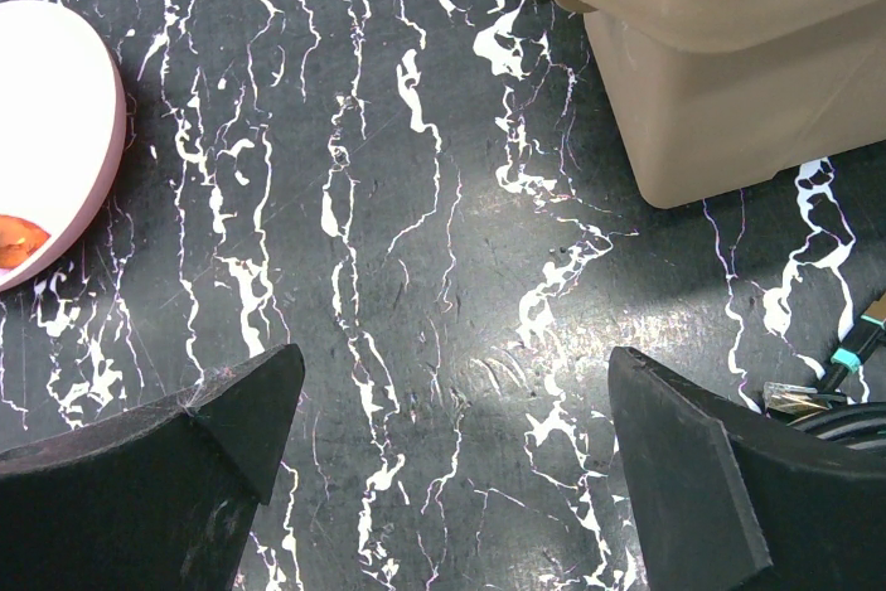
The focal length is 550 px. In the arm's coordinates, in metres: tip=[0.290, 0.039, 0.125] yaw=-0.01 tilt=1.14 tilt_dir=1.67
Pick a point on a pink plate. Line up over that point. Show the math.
Pink plate: at (34, 96)
Going straight down, the gripper lands at: (519, 390)
Offset right in the picture ≈ -0.311 m
Offset up in the picture ≈ 0.198 m
Picture right, in the arm's axes = (cos(yaw), sin(yaw)) = (cos(-0.01), sin(-0.01)) = (1.000, -0.010)
Picture up, in the arm's axes = (-sin(yaw), cos(yaw)) = (0.010, 1.000)
Move = offset right × picture right + offset up × picture up = -0.311 × (1.000, -0.010) + 0.198 × (0.010, 1.000) = (-0.309, 0.201) m
Target = tip + move = (0.290, 0.039) + (-0.309, 0.201) = (-0.019, 0.240) m
Length of the move = √((-0.309)² + 0.201²) = 0.369 m
Lined up before moving (within 0.02 m)? 0.369 ≥ 0.02, so no
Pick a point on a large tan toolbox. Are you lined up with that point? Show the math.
Large tan toolbox: at (765, 77)
Going straight down, the gripper lands at: (519, 390)
Offset right in the picture ≈ 0.090 m
Offset up in the picture ≈ 0.074 m
Picture right, in the arm's axes = (cos(yaw), sin(yaw)) = (cos(-0.01), sin(-0.01)) = (1.000, -0.010)
Picture up, in the arm's axes = (-sin(yaw), cos(yaw)) = (0.010, 1.000)
Move = offset right × picture right + offset up × picture up = 0.090 × (1.000, -0.010) + 0.074 × (0.010, 1.000) = (0.091, 0.073) m
Target = tip + move = (0.290, 0.039) + (0.091, 0.073) = (0.381, 0.112) m
Length of the move = √(0.091² + 0.073²) = 0.117 m
Lined up (within 0.02 m)? 0.117 ≥ 0.02, so no
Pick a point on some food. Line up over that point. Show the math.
Food: at (8, 237)
Going straight down, the gripper lands at: (519, 390)
Offset right in the picture ≈ -0.300 m
Offset up in the picture ≈ 0.096 m
Picture right, in the arm's axes = (cos(yaw), sin(yaw)) = (cos(-0.01), sin(-0.01)) = (1.000, -0.010)
Picture up, in the arm's axes = (-sin(yaw), cos(yaw)) = (0.010, 1.000)
Move = offset right × picture right + offset up × picture up = -0.300 × (1.000, -0.010) + 0.096 × (0.010, 1.000) = (-0.299, 0.099) m
Target = tip + move = (0.290, 0.039) + (-0.299, 0.099) = (-0.009, 0.138) m
Length of the move = √((-0.299)² + 0.099²) = 0.315 m
Lined up before moving (within 0.02 m)? 0.315 ≥ 0.02, so no
